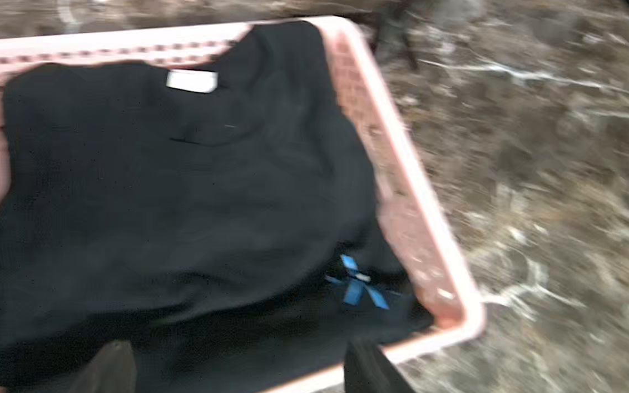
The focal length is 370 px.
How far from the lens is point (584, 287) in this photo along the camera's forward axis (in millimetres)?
443

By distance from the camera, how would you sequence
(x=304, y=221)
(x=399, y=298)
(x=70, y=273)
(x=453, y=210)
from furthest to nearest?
(x=453, y=210) > (x=304, y=221) > (x=399, y=298) > (x=70, y=273)

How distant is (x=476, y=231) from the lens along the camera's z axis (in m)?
0.420

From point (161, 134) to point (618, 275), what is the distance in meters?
0.478

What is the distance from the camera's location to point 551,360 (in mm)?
399

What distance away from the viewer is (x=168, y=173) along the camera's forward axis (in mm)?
264

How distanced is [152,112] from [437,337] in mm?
243

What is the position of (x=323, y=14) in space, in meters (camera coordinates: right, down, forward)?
(0.010, -0.212, 0.453)

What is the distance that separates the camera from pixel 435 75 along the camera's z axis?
18.94 inches

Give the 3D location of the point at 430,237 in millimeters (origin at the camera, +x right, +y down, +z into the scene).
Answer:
(81, 26, 301)

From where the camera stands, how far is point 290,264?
0.286 metres

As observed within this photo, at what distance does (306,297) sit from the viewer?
268mm

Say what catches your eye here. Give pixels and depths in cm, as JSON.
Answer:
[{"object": "black shirt", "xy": [164, 197], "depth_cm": 25.9}]

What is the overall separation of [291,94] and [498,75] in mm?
337

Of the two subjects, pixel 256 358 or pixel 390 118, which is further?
pixel 390 118

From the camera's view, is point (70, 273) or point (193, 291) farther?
point (193, 291)

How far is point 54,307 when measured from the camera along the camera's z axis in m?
0.211

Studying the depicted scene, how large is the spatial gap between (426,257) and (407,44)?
0.284 m
